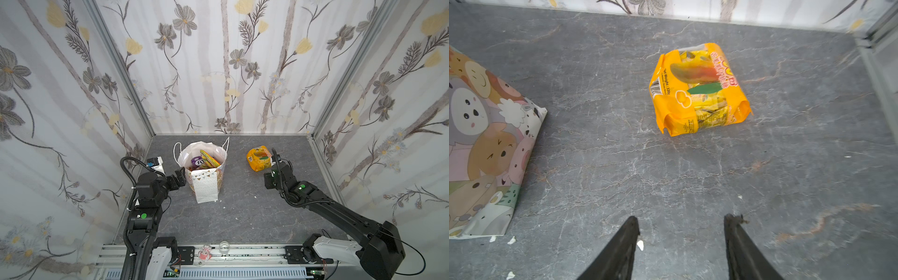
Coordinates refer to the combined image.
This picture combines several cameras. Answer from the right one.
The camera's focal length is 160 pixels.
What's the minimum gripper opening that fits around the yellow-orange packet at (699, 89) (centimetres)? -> Around 13.3 centimetres, I'd say.
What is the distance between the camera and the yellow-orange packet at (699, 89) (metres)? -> Around 0.258 metres.
